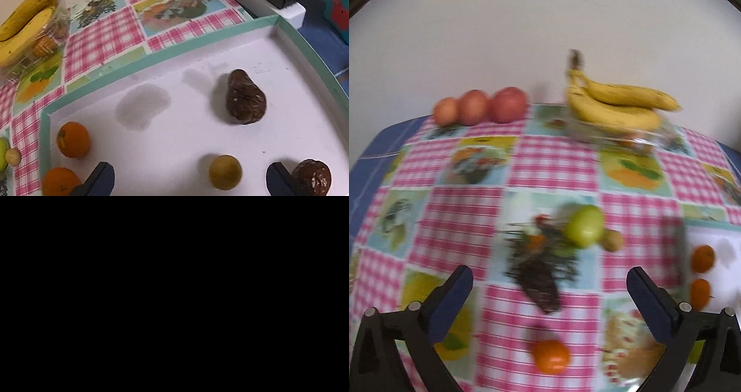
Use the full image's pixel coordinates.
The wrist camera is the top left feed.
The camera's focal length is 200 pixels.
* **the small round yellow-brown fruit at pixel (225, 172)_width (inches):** 1.0
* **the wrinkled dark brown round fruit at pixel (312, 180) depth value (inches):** 4.5
